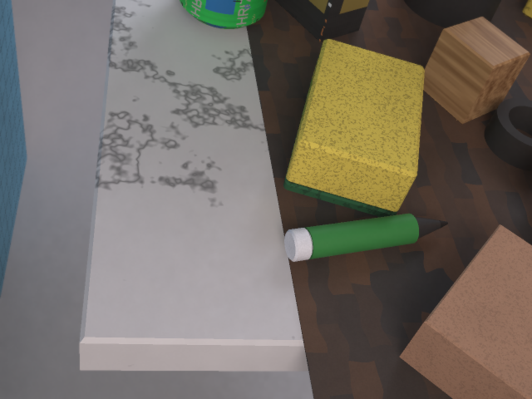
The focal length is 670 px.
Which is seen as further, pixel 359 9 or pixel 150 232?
pixel 359 9

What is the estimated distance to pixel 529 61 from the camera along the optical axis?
505 mm

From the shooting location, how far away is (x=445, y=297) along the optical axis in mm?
300

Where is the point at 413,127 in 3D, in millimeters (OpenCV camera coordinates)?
(81, -39, 367)

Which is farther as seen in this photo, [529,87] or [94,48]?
[94,48]

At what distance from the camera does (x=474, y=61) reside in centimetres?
41.3

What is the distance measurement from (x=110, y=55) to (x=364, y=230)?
19.7 cm

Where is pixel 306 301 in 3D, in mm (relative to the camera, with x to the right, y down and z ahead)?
(19, 49, 324)

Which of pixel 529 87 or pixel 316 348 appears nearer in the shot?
pixel 316 348

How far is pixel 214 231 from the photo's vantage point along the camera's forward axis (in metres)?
0.34

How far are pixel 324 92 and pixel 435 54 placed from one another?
106 mm

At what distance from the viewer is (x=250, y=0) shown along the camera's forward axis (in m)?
0.44

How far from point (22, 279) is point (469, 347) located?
122.2cm

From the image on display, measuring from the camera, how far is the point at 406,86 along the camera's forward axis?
390 millimetres

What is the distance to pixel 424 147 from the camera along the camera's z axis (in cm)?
41.6

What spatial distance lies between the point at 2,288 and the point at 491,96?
114.8 cm

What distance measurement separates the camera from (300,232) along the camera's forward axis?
33.1 centimetres
